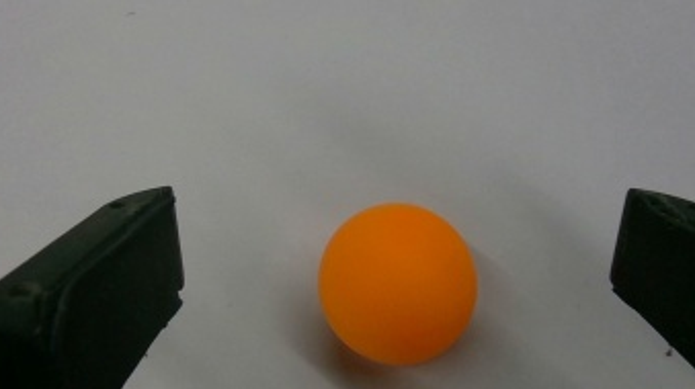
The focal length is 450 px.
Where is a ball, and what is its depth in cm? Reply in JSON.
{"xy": [396, 281], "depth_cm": 10.3}
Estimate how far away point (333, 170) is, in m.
0.151
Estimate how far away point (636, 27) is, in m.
0.186
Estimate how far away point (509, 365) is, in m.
0.124
